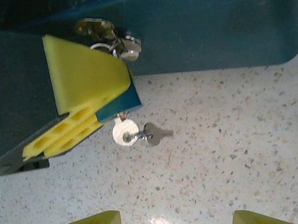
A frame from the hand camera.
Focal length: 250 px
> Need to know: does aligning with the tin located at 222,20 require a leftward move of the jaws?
No.
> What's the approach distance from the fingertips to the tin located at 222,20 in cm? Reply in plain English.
The approach depth from the fingertips to the tin located at 222,20 is about 4.5 cm.
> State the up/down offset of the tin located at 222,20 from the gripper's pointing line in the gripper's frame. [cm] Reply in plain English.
In the eye-in-hand camera, the up/down gap between the gripper's aim and the tin located at 222,20 is 6.8 cm up.
